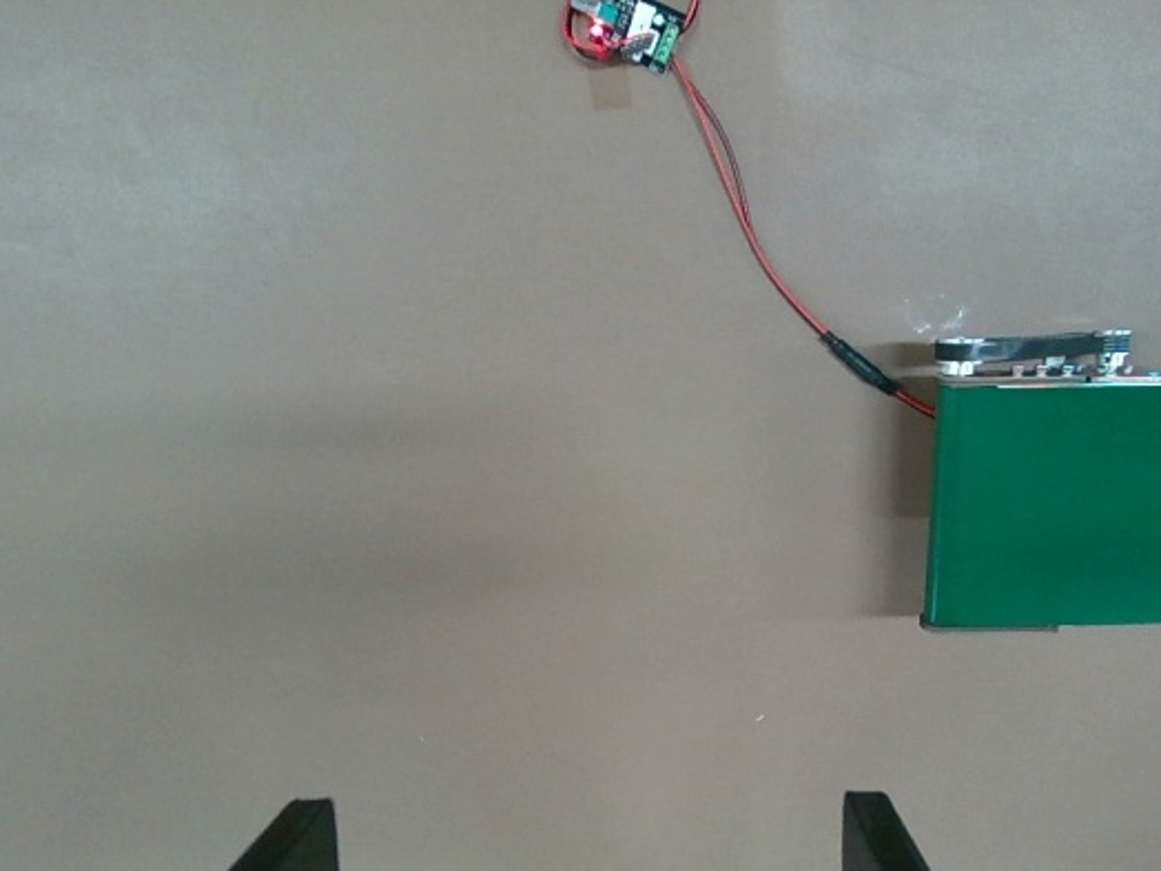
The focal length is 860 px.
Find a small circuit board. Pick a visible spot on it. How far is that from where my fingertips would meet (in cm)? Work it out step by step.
Where the fingertips would meet: at (595, 815), depth ≈ 16.4 cm
Small circuit board: at (645, 27), depth ≈ 49.5 cm
Forward = object depth - fingertip depth = 49.5 - 16.4 = 33.1 cm
Right of the fingertips ≈ 0.8 cm
Down from the fingertips ≈ -33.1 cm
Distance = √(forward² + right² + down²) = √(33.1² + 0.8² + (-33.1)²) = 46.8 cm
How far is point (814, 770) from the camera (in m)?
0.636
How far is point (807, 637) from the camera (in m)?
0.608
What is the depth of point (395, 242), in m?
0.542
